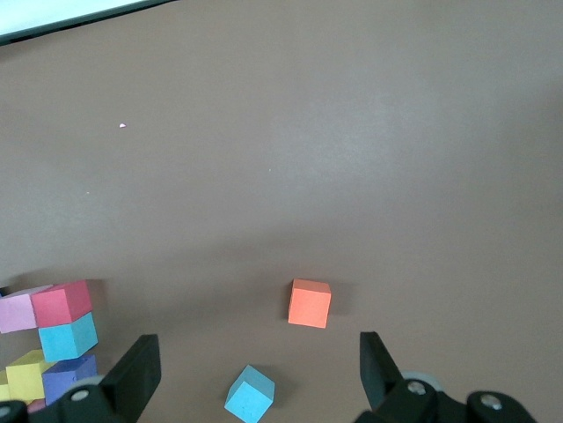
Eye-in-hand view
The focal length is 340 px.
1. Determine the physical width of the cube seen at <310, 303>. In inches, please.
The cube seen at <310, 303>: about 2.5 in.
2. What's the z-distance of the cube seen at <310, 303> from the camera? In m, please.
I'd say 0.550 m.
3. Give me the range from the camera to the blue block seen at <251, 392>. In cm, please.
I'd say 56.6 cm.
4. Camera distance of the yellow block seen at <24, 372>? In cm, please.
58.5 cm.
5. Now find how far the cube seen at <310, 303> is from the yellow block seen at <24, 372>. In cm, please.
It's about 51.0 cm.
